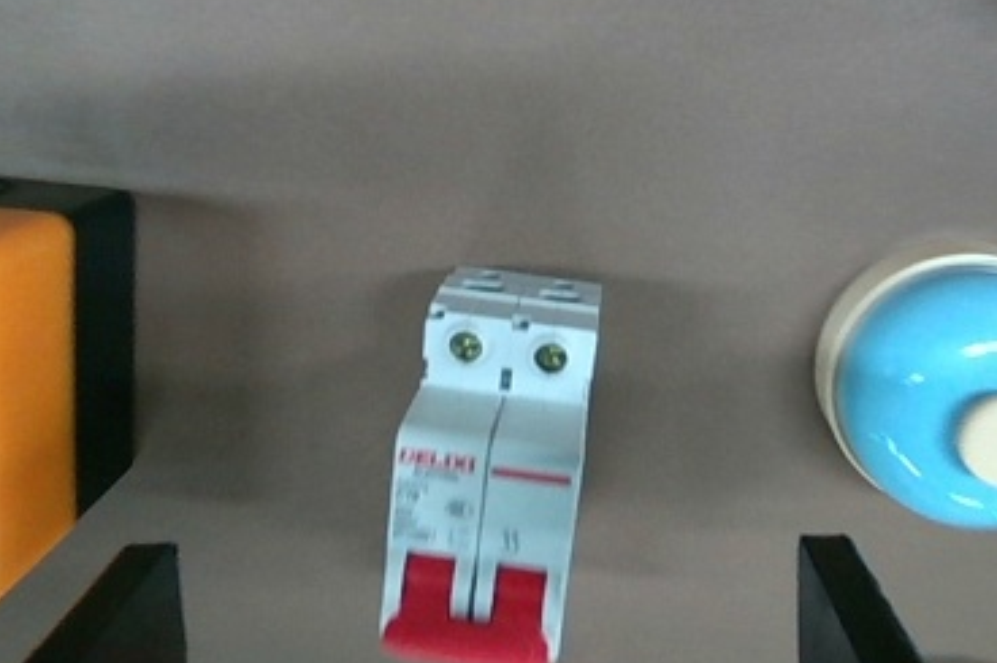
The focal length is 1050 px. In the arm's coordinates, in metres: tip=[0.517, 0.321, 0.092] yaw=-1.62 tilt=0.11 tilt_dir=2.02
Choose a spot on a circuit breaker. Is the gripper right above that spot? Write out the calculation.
Circuit breaker: pixel (491, 466)
Going straight down, the gripper lands at: (517, 464)
Offset right in the picture ≈ -0.004 m
Offset up in the picture ≈ 0.000 m
Picture right, in the arm's axes = (cos(yaw), sin(yaw)) = (cos(-1.62), sin(-1.62)) = (-0.049, -0.999)
Picture up, in the arm's axes = (-sin(yaw), cos(yaw)) = (0.999, -0.049)
Move = offset right × picture right + offset up × picture up = -0.004 × (-0.049, -0.999) + 0.000 × (0.999, -0.049) = (0.000, 0.004) m
New position = tip + move = (0.517, 0.321) + (0.000, 0.004) = (0.517, 0.325) m
Distance to move = √(0.000² + 0.004²) = 0.004 m
Lined up (within 0.02 m)? 0.004 < 0.02, so yes
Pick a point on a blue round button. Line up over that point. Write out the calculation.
Blue round button: pixel (965, 396)
Going straight down, the gripper lands at: (517, 464)
Offset right in the picture ≈ 0.090 m
Offset up in the picture ≈ 0.004 m
Picture right, in the arm's axes = (cos(yaw), sin(yaw)) = (cos(-1.62), sin(-1.62)) = (-0.049, -0.999)
Picture up, in the arm's axes = (-sin(yaw), cos(yaw)) = (0.999, -0.049)
Move = offset right × picture right + offset up × picture up = 0.090 × (-0.049, -0.999) + 0.004 × (0.999, -0.049) = (0.000, -0.090) m
New position = tip + move = (0.517, 0.321) + (0.000, -0.090) = (0.517, 0.231) m
Distance to move = √(0.000² + (-0.090)²) = 0.090 m
Lined up before moving (within 0.02 m)? 0.090 ≥ 0.02, so no
